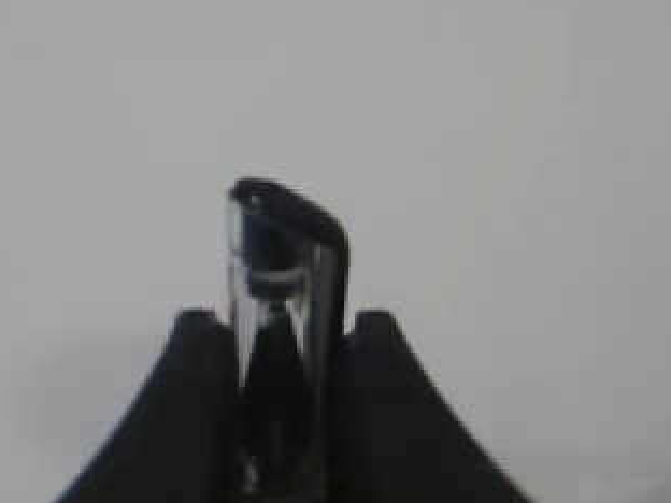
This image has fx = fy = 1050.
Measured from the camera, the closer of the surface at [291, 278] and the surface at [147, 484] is the surface at [147, 484].
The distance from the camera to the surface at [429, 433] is 92 mm.
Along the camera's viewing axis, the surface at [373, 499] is 86 mm out.
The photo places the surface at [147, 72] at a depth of 429 mm.
